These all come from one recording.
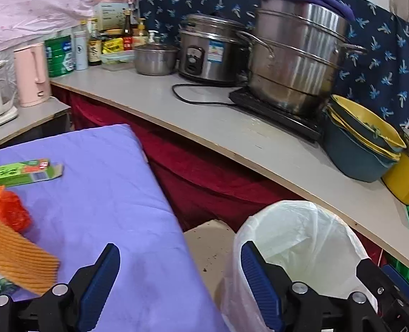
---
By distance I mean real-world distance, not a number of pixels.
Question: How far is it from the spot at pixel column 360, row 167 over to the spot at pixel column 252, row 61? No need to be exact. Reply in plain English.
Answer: Somewhere around 387 mm.

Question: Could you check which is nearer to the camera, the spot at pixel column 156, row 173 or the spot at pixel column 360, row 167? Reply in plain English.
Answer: The closer one is the spot at pixel column 360, row 167.

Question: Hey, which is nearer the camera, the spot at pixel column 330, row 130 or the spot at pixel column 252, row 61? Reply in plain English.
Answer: The spot at pixel column 330, row 130 sits closer.

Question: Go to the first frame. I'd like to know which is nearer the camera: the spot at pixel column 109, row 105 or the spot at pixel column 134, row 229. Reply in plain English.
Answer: The spot at pixel column 134, row 229 is closest.

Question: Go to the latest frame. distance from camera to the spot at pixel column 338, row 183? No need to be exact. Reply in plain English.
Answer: Looks like 421 mm.

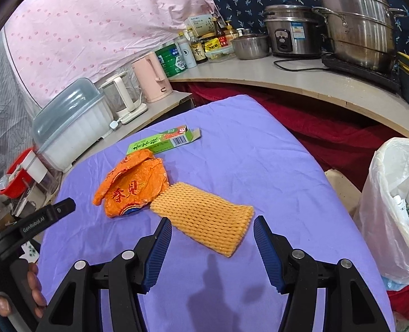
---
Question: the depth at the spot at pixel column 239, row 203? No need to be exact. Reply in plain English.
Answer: That's 225 mm.

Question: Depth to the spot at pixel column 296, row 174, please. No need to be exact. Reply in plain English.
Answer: It's 230 mm away.

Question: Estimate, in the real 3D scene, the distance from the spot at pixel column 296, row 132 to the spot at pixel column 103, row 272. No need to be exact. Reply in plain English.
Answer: Approximately 568 mm.

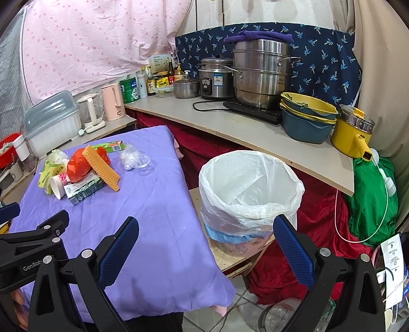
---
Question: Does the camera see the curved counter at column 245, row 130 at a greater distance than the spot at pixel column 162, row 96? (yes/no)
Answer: no

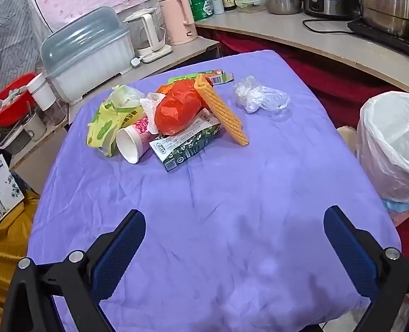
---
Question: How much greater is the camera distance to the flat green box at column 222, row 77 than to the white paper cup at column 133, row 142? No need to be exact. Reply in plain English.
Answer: It's 132 mm deeper.

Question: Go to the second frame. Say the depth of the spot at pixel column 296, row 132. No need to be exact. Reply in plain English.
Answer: Estimated at 488 mm.

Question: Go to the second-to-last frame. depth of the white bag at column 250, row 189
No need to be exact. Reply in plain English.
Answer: That's 537 mm.

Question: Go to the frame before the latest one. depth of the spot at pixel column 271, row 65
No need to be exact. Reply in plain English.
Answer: Roughly 528 mm from the viewpoint.

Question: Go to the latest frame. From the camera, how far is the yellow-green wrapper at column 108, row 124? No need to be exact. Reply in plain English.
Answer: Estimated at 397 mm.

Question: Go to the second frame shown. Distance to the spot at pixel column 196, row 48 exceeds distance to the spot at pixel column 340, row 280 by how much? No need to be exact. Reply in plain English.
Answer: Roughly 820 mm.

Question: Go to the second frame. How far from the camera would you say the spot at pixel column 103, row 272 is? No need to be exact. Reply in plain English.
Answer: 63 mm.

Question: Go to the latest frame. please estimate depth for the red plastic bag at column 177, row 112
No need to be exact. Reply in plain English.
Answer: About 321 mm.

